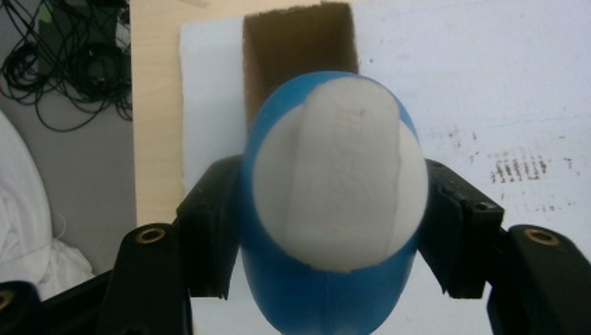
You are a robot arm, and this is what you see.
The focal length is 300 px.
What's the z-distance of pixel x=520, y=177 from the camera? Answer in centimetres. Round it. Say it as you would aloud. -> Forty centimetres.
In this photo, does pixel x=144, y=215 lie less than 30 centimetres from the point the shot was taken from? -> No.
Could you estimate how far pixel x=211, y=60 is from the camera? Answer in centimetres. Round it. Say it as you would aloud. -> Forty-five centimetres.
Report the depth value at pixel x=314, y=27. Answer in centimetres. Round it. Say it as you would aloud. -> Thirty centimetres.
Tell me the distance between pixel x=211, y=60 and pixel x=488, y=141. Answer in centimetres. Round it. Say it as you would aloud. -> Forty-one centimetres.
